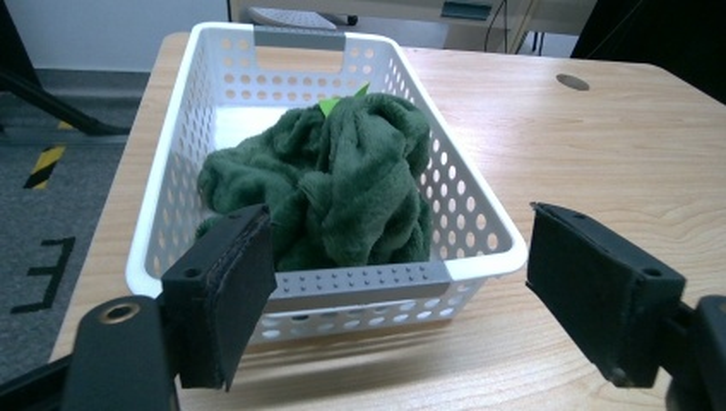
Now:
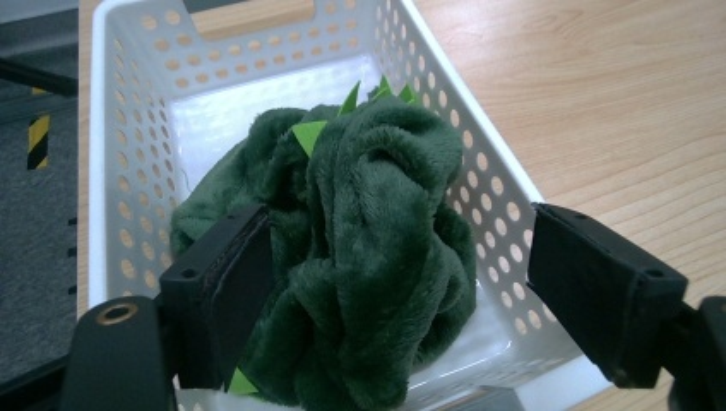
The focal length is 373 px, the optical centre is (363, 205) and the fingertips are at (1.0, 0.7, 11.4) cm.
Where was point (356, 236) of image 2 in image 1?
[351, 148]
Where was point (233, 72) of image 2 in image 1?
[270, 96]
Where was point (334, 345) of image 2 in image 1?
[323, 217]
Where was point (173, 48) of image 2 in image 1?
[235, 66]
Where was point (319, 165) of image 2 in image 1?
[333, 118]
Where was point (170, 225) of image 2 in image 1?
[200, 169]
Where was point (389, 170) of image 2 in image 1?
[381, 119]
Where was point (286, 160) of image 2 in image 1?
[310, 120]
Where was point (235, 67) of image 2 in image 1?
[273, 93]
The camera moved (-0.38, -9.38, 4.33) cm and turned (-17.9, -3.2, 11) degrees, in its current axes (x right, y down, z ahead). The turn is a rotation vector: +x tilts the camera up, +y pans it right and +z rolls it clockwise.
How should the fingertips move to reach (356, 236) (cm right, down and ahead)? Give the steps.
Same point in image 1: (351, 148)
Lens distortion: small
With the camera's turn undone = (351, 148) rotated by (17.9, 3.2, -11) degrees = (348, 21)
Disparity in y = 21 - 236 = -215 px
Pixels from centre = 21 - 205 = -184 px
Depth = (focal length * move down - pixels from centre * move ahead) / disparity = (373 * (-9.38) - (-184) * 4.33) / (-215) = (-3498.74 - (-796.72)) / (-215) = -2702.02 / (-215) = 12.6 cm
Right of the camera = (x - centre x) * depth / focal length = (356 - 363) * 12.6 / 373 = -0.2 cm
Down from the camera = (y - centre y) * depth / focal length = (236 - 205) * 12.6 / 373 = 1.0 cm
Offset = (right, down, depth) - fingertips = (-0.2, 1.0, 12.6) - (1.0, 0.7, 11.4) = (-1.2, 0.3, 1.2) cm
If I closed now, would that point be between the fingertips? maybe
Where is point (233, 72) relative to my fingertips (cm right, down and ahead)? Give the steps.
Same point in image 1: (270, 96)
Lens distortion: small
With the camera's turn undone = (270, 96) rotated by (17.9, 3.2, -11) degrees = (246, -22)
Disparity in y = -22 - 72 = -94 px
Pixels from centre = -22 - 205 = -227 px
Depth = (focal length * move down - pixels from centre * move ahead) / disparity = (373 * (-9.38) - (-227) * 4.33) / (-94) = (-3498.74 - (-982.91)) / (-94) = -2515.83 / (-94) = 26.8 cm
Right of the camera = (x - centre x) * depth / focal length = (233 - 363) * 26.8 / 373 = -9.3 cm
Down from the camera = (y - centre y) * depth / focal length = (72 - 205) * 26.8 / 373 = -9.6 cm
Offset = (right, down, depth) - fingertips = (-9.3, -9.6, 26.8) - (1.0, 0.7, 11.4) = (-10.3, -10.3, 15.4) cm
If I closed now, would that point be between the fingertips? no
